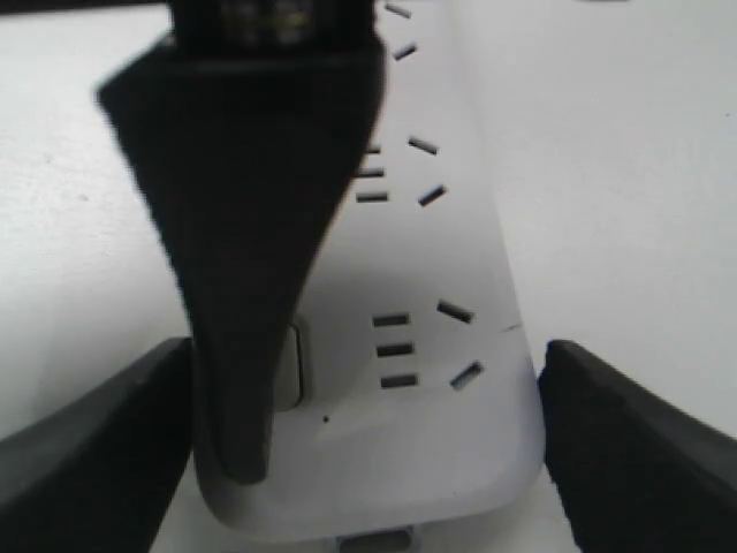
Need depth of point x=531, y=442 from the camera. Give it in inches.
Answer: 4.4 in
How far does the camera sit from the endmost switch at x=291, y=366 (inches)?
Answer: 4.3 in
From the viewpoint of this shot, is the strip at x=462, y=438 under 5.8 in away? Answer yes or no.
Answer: yes
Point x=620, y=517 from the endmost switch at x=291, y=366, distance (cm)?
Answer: 6.1 cm
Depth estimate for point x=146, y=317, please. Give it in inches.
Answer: 5.6 in
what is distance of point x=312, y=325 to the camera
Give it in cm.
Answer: 11.3 cm
